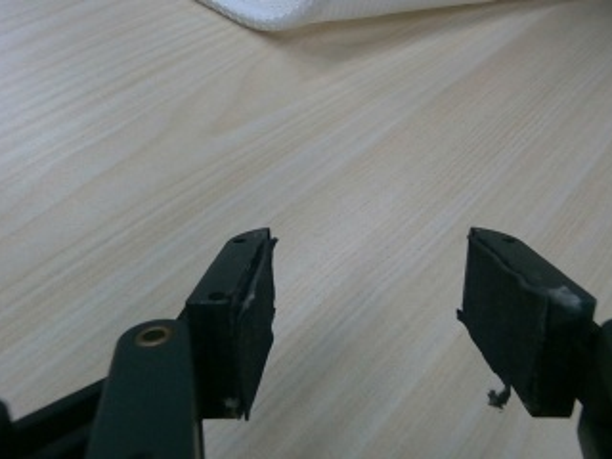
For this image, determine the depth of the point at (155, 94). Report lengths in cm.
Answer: 20.4 centimetres
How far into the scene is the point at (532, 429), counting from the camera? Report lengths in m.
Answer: 0.131 metres
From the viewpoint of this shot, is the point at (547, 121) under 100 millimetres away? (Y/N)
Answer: N
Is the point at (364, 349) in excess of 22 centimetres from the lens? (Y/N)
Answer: N
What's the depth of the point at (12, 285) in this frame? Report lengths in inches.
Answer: 6.0 inches
